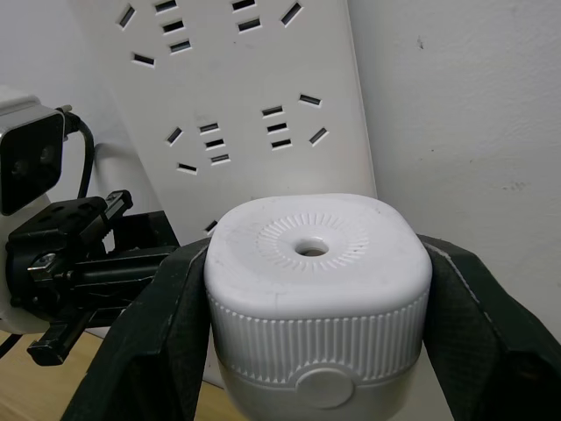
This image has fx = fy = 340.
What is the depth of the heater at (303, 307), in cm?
7.4
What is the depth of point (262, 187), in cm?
11.7
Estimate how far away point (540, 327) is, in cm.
6.0
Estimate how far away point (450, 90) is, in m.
0.135
